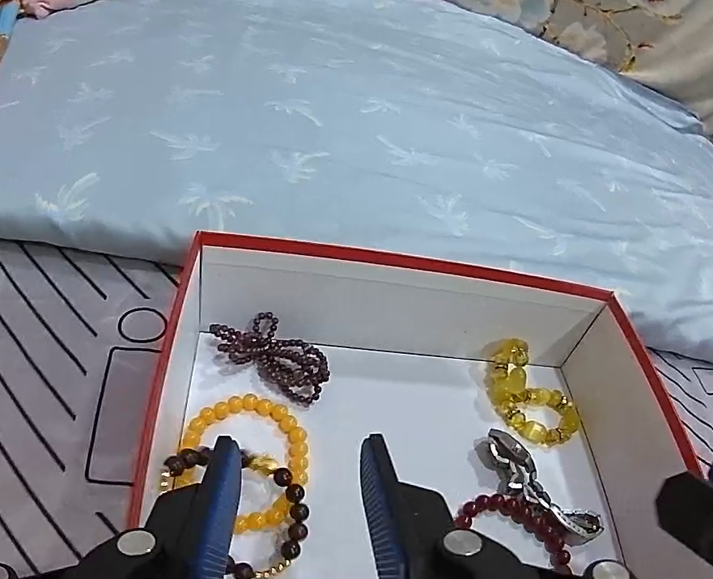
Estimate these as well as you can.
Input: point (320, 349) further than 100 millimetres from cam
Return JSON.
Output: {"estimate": true}
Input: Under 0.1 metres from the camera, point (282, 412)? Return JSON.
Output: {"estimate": false}
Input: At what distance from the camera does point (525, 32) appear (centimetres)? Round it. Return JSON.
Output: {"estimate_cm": 91}
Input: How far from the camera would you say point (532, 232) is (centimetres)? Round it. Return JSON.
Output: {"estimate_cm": 34}
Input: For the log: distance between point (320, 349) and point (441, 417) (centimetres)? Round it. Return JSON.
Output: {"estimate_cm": 7}
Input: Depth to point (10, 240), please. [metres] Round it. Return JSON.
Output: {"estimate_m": 0.26}
